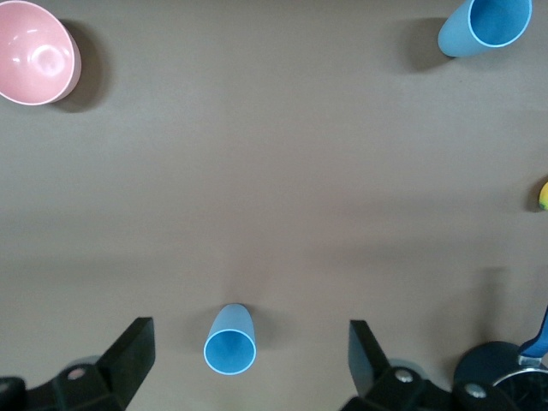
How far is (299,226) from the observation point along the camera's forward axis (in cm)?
56.9

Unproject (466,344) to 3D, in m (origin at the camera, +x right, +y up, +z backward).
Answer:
(0.360, -0.261, -0.621)

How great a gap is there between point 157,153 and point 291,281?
316 millimetres

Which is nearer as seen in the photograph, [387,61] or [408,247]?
[387,61]

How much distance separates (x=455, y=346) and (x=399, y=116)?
1.455 ft

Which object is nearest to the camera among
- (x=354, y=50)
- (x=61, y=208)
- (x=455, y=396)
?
(x=455, y=396)

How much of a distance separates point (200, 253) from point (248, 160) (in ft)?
0.595

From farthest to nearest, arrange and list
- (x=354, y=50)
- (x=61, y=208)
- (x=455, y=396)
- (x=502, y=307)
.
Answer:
(x=502, y=307)
(x=61, y=208)
(x=354, y=50)
(x=455, y=396)

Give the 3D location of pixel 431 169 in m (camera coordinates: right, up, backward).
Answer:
(0.259, 0.063, -0.551)

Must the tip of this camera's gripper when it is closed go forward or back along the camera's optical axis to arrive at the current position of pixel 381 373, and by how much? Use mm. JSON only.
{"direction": "back", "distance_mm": 54}

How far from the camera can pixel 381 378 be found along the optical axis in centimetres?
10.5

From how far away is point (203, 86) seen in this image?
1.706ft

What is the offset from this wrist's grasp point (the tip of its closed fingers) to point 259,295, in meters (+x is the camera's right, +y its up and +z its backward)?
(-0.018, -0.100, -0.431)

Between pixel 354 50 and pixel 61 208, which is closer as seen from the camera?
pixel 354 50

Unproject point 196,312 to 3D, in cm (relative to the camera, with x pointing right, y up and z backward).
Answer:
(-14.5, -19.3, -60.0)

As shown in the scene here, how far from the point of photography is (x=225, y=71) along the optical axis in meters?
0.516

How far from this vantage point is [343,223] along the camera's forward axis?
56.9 centimetres

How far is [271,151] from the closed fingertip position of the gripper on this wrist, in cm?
40.7

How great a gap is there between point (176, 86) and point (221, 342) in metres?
0.428

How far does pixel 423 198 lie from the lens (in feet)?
1.842

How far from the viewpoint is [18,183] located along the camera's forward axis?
0.548 metres

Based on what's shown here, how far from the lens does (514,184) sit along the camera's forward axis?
559mm

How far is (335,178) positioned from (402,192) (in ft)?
0.383

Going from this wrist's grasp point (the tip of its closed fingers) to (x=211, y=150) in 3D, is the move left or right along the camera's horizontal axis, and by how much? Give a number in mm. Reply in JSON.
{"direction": "left", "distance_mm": 95}

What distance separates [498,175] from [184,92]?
21.14 inches

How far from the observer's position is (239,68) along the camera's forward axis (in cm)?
51.5

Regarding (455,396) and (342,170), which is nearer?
(455,396)
